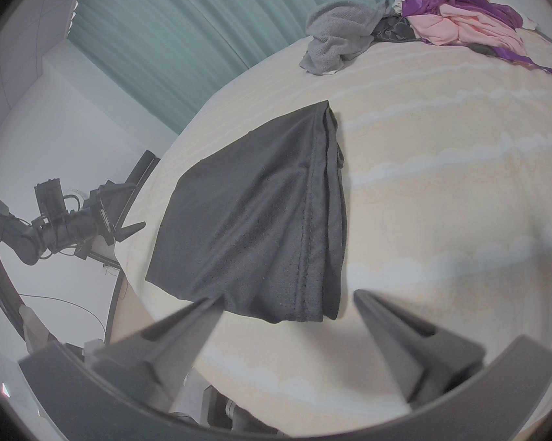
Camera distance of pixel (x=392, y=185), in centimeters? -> 10.3 cm, roughly.
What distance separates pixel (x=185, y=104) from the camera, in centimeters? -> Approximately 166.3 cm.
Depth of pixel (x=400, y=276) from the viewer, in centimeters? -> Approximately 7.8 cm.
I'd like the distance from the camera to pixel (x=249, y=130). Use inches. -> 11.3 in, roughly.
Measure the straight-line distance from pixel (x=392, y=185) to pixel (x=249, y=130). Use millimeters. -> About 269 mm.
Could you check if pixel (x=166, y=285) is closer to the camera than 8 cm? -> No
